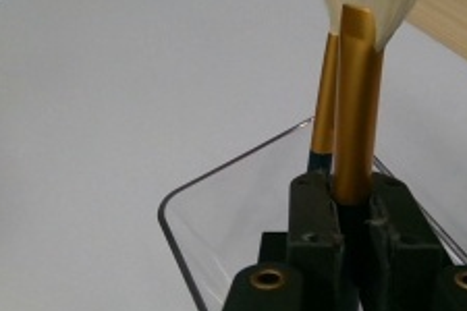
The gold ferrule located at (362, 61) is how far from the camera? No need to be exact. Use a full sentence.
The distance from the camera to the gold ferrule located at (362, 61) is 3 inches.
